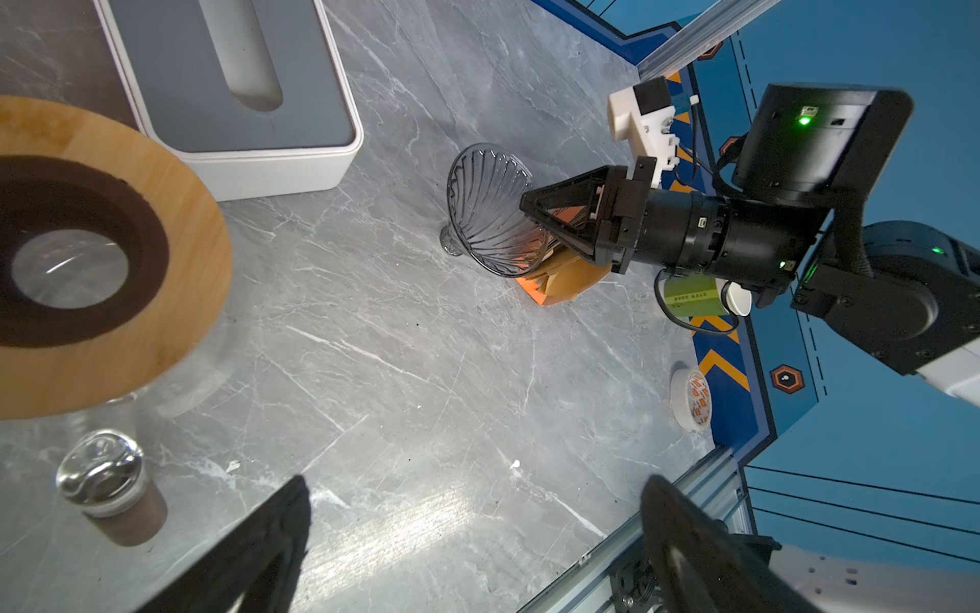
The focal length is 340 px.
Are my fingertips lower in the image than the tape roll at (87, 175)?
yes
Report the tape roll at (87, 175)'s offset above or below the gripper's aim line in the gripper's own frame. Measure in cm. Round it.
up: 7
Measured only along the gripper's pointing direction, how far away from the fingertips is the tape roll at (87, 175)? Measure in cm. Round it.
7
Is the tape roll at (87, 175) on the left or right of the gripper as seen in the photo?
left
